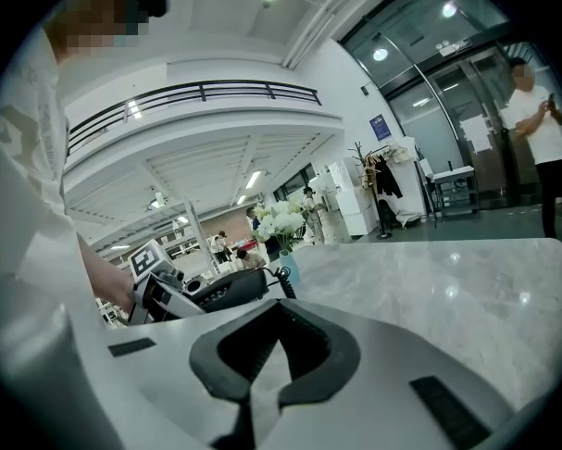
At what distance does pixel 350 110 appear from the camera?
2147 millimetres

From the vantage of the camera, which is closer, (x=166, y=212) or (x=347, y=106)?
(x=166, y=212)

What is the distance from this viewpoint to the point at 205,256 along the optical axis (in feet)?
4.476

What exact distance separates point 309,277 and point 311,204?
2614mm

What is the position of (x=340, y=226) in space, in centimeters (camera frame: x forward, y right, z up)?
(289.3, 128.4, -3.0)

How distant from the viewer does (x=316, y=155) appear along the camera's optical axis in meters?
3.251

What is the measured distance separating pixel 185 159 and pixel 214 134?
2.984ft

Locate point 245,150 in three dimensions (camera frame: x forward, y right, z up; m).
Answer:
(2.509, -0.689, 1.458)

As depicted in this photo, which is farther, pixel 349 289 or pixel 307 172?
pixel 307 172

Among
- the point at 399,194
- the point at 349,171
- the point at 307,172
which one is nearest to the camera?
the point at 399,194

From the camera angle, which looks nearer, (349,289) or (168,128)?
(349,289)

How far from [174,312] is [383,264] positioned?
0.512m

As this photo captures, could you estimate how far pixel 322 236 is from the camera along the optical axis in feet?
10.254

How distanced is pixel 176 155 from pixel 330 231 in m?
3.325

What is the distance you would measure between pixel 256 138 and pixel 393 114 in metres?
2.446

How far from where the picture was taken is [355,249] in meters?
0.552

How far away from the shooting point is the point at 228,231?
13.319 feet

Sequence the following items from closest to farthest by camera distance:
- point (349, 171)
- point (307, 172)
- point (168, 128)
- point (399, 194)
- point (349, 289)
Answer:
1. point (349, 289)
2. point (168, 128)
3. point (399, 194)
4. point (349, 171)
5. point (307, 172)

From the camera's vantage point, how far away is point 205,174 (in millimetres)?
2758

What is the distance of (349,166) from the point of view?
2417mm

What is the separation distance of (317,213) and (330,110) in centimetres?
223.5

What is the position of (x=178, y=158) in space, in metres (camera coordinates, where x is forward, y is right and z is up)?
(1.907, -1.715, 1.107)

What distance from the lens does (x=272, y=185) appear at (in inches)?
163.92
